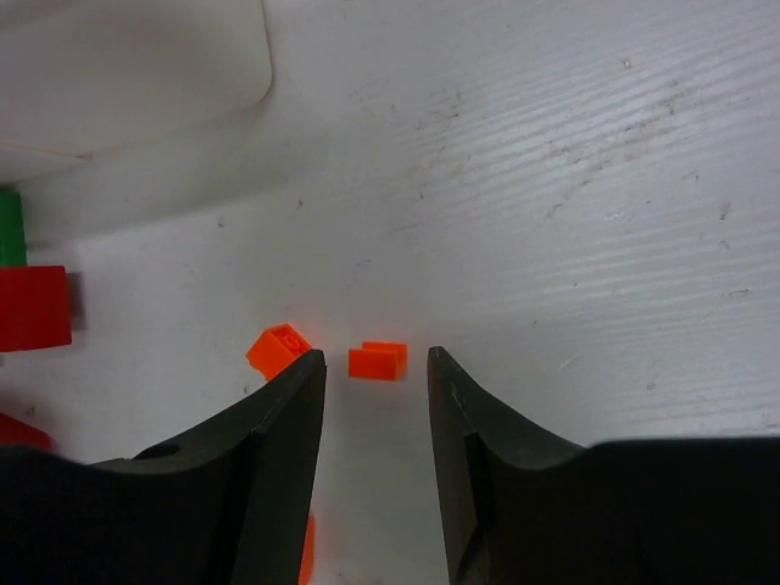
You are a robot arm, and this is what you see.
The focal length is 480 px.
In a frame centered on the green lego near 12,226 with image x pointing right, is the x coordinate of the small orange lego near 280,346 positive or negative? -> positive
Reading across the image the way English is read, which one comes later, the green lego near 12,226 or the small orange lego near 280,346? -> the small orange lego
